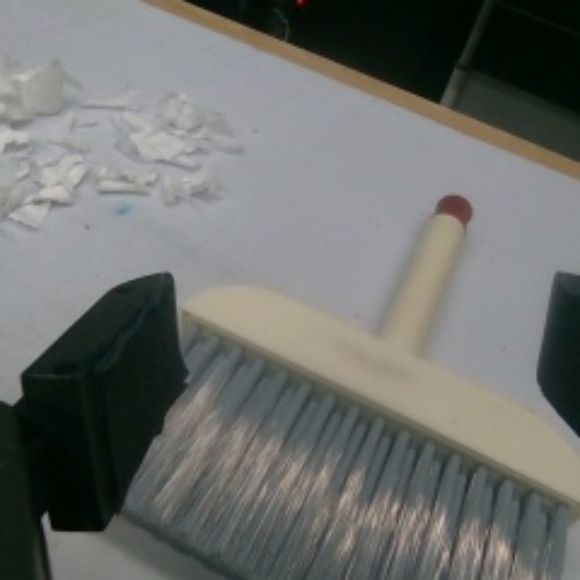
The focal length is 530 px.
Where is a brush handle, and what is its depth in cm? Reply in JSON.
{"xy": [414, 310], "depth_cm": 25.5}
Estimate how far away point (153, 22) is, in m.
0.461
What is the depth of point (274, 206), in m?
0.301
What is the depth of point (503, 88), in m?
1.560
